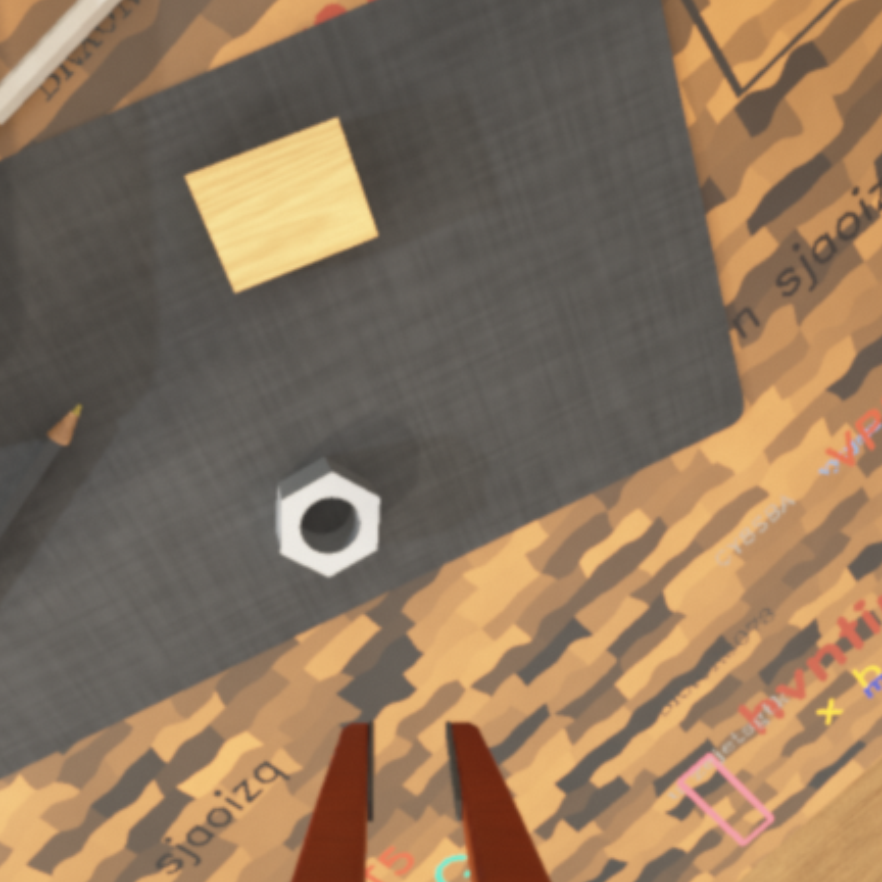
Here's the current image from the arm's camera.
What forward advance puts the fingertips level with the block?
0.147 m.
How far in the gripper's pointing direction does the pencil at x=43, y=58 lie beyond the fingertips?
0.144 m.
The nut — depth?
0.297 m.
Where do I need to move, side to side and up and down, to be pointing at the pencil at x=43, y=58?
0.112 m to the left, then 0.143 m up.
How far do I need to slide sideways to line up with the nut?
0.023 m to the left.
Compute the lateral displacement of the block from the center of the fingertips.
0.038 m to the left.
